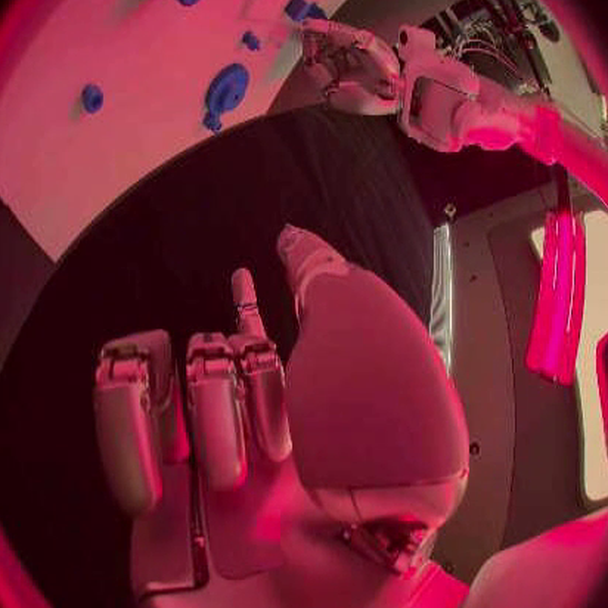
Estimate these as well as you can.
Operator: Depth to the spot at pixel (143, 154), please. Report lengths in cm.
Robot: Approximately 15.6 centimetres.
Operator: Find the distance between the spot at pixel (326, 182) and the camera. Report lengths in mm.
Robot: The spot at pixel (326, 182) sits about 963 millimetres away.
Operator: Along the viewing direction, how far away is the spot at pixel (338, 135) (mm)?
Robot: 1164 millimetres, roughly.
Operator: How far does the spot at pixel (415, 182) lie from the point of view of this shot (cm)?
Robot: Roughly 221.8 centimetres from the viewpoint.
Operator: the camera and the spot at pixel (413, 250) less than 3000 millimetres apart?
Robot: yes
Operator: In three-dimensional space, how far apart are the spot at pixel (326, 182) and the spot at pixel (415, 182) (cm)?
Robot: The distance is about 200.4 centimetres.
